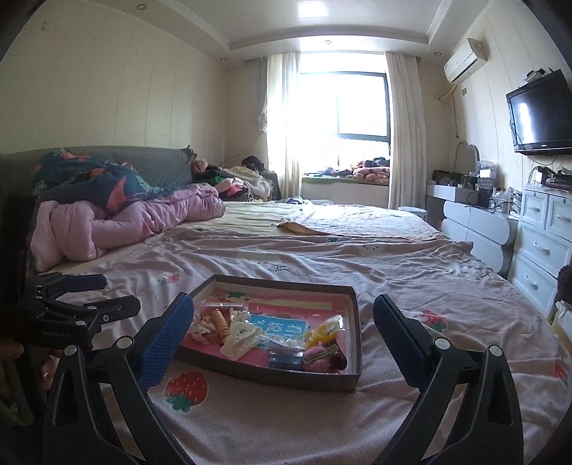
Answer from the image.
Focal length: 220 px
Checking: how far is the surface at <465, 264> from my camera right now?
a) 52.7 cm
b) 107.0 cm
a
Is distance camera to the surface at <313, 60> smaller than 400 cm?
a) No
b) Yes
b
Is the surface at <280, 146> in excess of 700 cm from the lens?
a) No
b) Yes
a
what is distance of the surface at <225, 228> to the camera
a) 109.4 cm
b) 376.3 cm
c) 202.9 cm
a
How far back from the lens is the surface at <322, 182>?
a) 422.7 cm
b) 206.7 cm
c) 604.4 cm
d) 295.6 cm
d
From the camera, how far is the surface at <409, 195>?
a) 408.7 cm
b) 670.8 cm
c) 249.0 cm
c
